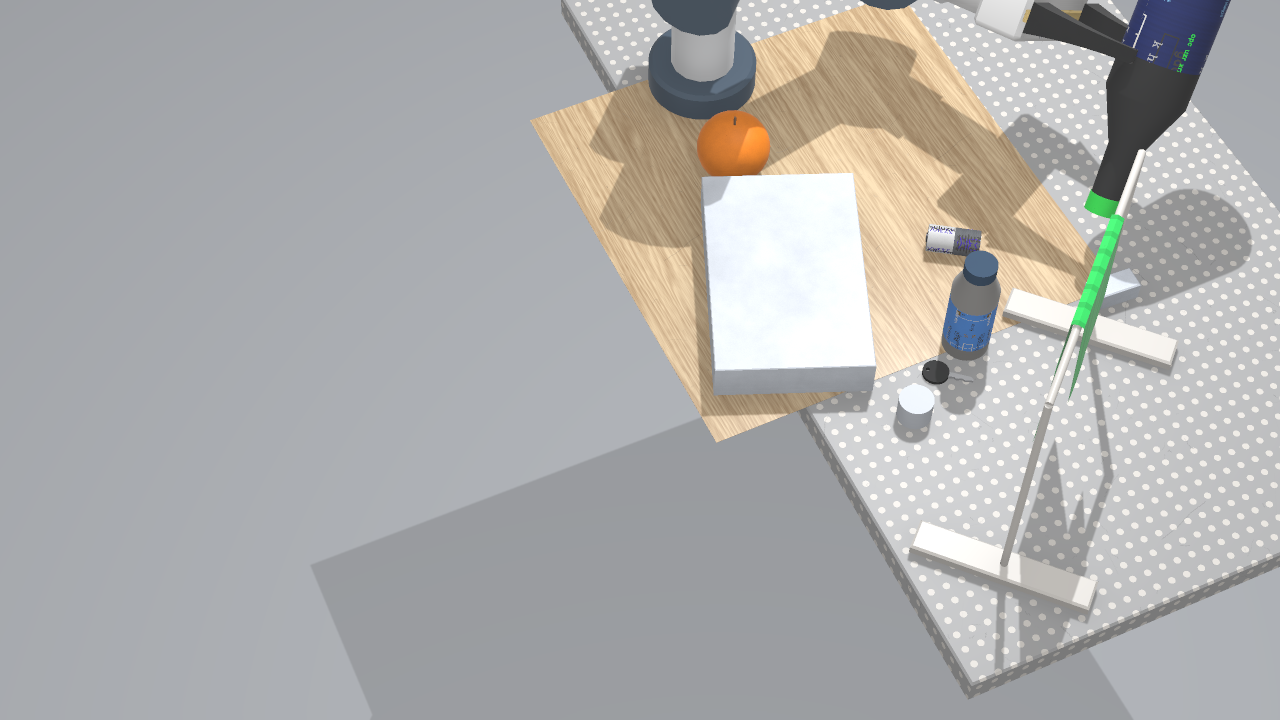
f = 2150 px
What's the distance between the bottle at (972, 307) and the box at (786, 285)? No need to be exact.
0.2 metres
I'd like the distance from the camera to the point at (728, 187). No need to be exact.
2.1 metres
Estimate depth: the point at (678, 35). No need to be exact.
2.1 metres
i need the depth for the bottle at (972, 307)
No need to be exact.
1.9 metres
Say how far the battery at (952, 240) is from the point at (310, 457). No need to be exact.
1.3 metres
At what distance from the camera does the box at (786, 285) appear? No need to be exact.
2.0 metres
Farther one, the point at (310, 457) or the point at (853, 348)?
the point at (310, 457)
